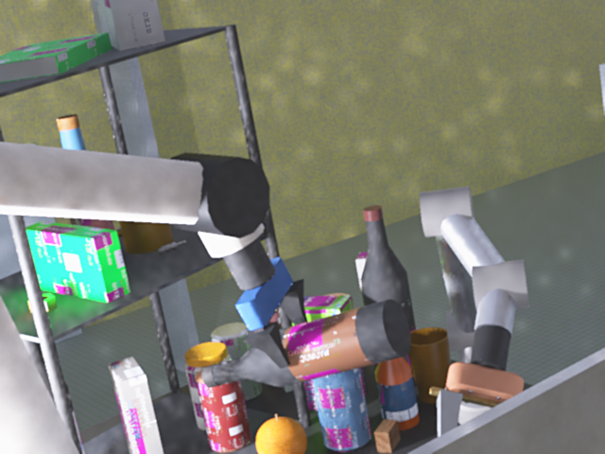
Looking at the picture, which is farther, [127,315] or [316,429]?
[127,315]

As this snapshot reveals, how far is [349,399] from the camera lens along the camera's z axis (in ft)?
5.726

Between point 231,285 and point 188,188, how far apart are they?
3533 millimetres

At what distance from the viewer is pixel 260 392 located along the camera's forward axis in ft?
6.626

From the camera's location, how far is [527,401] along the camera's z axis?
127.7 cm

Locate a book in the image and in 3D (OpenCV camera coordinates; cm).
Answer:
(51, 57), at (-31.6, -21.4, 150.9)

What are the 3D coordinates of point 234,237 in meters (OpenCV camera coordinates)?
(-0.084, 0.014, 1.493)

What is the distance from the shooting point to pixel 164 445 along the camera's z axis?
1891 millimetres

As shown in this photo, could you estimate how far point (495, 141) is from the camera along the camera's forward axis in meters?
5.614

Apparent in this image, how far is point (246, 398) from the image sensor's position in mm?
2001

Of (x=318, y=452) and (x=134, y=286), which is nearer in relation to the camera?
(x=134, y=286)

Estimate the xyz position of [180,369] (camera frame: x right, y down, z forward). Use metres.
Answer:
(-0.425, 0.494, 4.157)

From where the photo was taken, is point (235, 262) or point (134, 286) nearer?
point (235, 262)

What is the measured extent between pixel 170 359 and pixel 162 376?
2.115m

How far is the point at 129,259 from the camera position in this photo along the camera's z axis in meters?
1.790

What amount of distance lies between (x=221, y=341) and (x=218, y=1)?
3063 mm

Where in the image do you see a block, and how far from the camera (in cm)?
[387,436], 173.9 cm

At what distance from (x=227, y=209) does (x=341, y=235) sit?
3819 millimetres

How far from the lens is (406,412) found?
1802 millimetres
